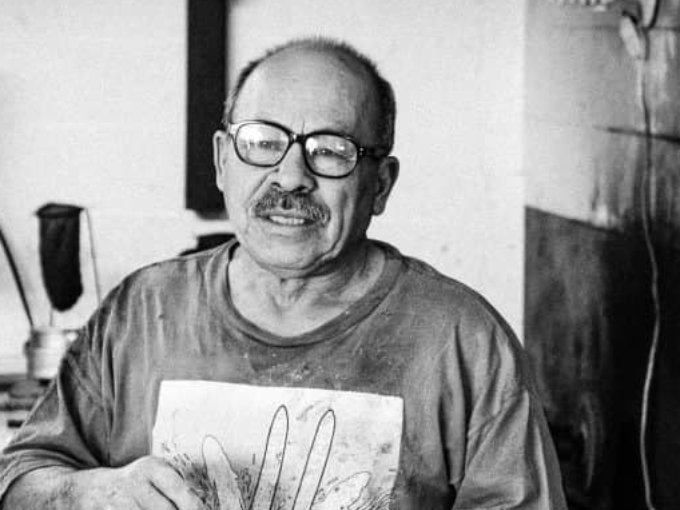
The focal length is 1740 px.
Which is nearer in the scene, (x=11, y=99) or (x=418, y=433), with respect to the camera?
(x=418, y=433)

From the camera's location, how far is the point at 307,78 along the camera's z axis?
91.4 inches

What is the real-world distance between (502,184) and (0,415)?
1.42 m

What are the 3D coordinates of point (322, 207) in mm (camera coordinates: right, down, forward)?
(-23, -63, 2300)

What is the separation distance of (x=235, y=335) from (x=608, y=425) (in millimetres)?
1641

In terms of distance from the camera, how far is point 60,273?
4073 mm

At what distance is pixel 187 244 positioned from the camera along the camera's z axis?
4.39m

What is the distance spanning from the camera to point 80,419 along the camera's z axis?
2371mm

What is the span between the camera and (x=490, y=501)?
221 centimetres

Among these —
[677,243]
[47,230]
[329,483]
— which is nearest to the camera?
[329,483]

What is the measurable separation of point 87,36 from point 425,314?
222cm

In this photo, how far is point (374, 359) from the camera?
2285 millimetres

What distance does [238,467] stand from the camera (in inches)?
89.0

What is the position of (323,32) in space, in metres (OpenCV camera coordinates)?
(-0.04, -0.55, 4.36)

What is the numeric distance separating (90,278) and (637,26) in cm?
157

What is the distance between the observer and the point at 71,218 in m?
4.05

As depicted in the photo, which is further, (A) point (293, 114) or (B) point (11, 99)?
(B) point (11, 99)

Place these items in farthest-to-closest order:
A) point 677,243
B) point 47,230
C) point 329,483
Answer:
1. point 47,230
2. point 677,243
3. point 329,483

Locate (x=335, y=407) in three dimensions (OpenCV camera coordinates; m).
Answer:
(-0.01, 0.20, 2.26)

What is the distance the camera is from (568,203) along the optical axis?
404 centimetres

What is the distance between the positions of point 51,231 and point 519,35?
4.19ft

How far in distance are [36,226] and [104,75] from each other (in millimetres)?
414

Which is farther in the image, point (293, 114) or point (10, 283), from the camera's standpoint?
point (10, 283)
